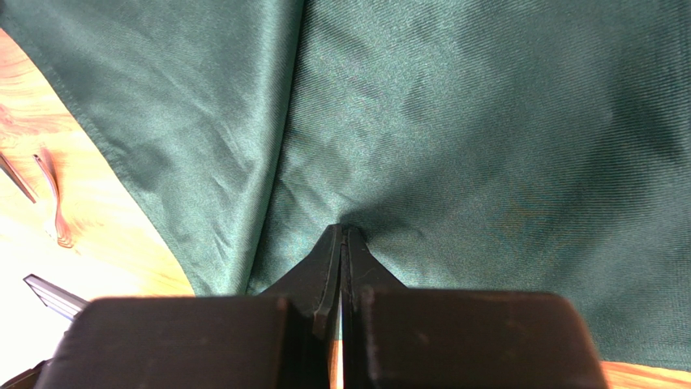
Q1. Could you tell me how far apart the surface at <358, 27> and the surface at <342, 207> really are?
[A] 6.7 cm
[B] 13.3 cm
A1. A

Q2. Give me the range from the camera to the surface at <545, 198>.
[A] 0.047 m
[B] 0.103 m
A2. B

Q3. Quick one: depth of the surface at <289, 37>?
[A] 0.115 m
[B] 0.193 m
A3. A

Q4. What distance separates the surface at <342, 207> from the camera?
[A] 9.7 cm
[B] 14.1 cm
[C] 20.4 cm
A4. B

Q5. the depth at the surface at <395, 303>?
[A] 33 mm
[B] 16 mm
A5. A

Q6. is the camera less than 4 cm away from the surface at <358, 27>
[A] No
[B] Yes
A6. A

